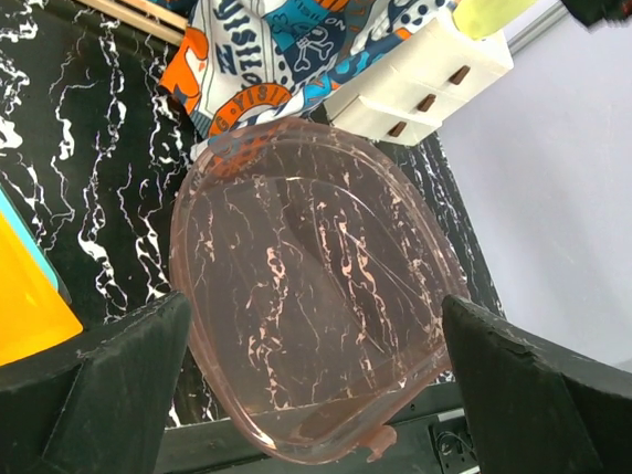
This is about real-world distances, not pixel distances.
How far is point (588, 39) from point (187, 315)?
1062 mm

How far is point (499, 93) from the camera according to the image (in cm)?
102.6

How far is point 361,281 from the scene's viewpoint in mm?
657

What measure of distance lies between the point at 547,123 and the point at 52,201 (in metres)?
0.947

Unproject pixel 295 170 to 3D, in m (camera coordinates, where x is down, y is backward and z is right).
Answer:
(-0.095, -0.620, -0.029)

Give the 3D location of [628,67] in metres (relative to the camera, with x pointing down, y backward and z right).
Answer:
(-0.332, -0.825, 0.612)

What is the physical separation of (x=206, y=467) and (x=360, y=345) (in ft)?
0.865

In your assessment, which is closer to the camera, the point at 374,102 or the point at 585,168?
the point at 374,102

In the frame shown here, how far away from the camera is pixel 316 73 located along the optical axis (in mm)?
470

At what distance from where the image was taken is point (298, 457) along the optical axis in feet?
1.127

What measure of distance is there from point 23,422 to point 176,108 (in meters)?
0.568

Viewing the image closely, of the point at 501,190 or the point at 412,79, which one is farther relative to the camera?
the point at 501,190

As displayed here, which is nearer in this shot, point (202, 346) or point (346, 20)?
point (202, 346)

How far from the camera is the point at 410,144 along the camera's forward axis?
947mm

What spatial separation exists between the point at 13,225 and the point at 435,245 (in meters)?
0.513

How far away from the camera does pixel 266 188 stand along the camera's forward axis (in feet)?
2.025

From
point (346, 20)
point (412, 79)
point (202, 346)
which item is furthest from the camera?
point (412, 79)

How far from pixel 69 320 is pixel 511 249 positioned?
0.876 metres

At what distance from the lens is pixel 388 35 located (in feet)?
1.383

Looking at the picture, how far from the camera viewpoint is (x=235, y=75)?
0.554m

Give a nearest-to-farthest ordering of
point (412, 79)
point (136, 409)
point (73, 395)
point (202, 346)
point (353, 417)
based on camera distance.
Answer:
point (73, 395), point (136, 409), point (202, 346), point (353, 417), point (412, 79)

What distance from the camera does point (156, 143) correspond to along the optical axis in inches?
20.97

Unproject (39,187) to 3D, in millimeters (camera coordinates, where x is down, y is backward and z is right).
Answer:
(-49, -423, -271)
